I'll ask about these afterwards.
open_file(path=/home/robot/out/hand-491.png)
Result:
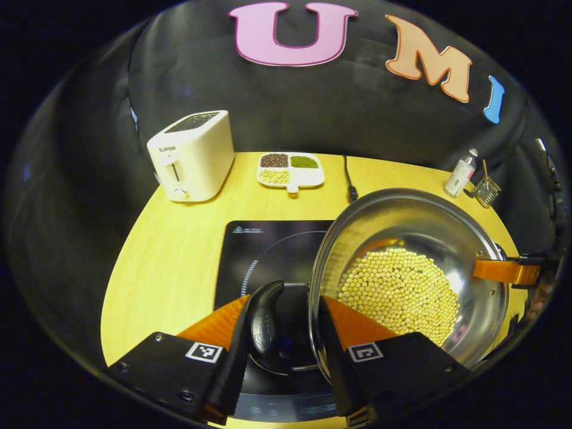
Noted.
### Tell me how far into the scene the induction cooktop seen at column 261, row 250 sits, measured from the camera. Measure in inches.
~9.9 in

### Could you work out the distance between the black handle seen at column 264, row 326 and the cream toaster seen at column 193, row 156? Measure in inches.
~12.4 in

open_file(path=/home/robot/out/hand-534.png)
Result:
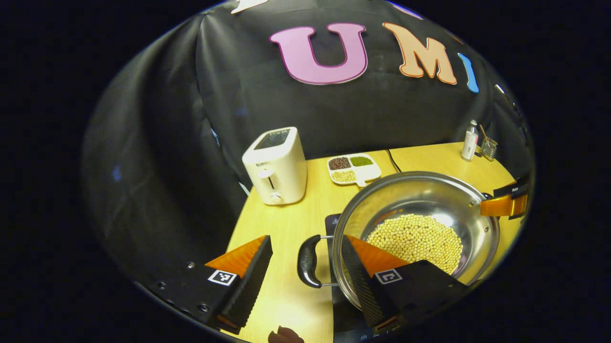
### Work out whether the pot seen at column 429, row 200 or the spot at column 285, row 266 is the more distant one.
The spot at column 285, row 266

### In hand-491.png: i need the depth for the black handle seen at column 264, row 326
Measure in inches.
~3.9 in

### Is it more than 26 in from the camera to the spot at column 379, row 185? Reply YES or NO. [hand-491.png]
NO

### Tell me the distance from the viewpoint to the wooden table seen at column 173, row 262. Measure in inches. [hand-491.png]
~10.7 in

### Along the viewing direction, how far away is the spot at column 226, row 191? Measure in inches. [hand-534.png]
~23.8 in

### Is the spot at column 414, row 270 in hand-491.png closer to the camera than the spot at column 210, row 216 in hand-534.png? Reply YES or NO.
YES

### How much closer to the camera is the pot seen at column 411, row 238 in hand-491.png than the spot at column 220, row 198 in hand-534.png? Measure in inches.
13.9 in

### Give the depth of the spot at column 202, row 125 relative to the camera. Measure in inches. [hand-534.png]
~17.9 in

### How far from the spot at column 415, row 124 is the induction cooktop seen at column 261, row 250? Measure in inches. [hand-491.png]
~23.7 in

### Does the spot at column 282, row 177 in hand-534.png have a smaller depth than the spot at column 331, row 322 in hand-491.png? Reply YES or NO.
NO

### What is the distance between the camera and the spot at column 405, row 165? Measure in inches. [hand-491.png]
~21.4 in

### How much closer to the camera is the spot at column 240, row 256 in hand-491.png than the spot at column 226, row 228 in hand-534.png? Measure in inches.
13.5 in

